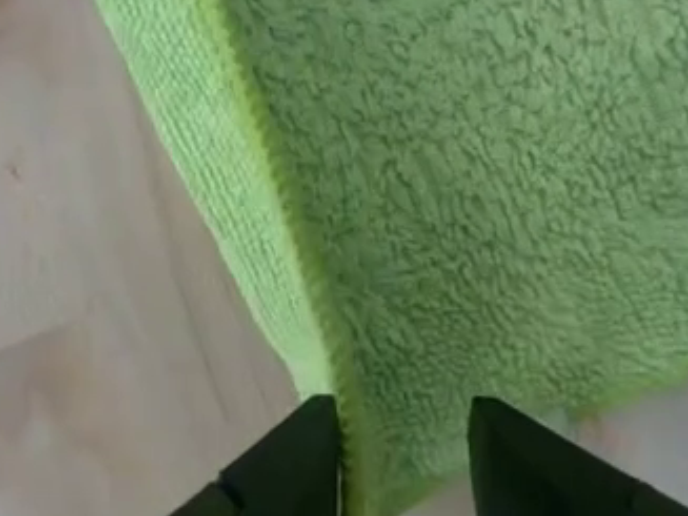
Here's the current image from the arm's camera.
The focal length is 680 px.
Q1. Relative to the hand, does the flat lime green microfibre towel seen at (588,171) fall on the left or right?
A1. right

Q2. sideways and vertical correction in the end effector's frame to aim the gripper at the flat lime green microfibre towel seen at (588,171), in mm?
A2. 32 right, 37 up

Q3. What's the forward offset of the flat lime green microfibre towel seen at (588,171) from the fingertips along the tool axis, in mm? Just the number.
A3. 20

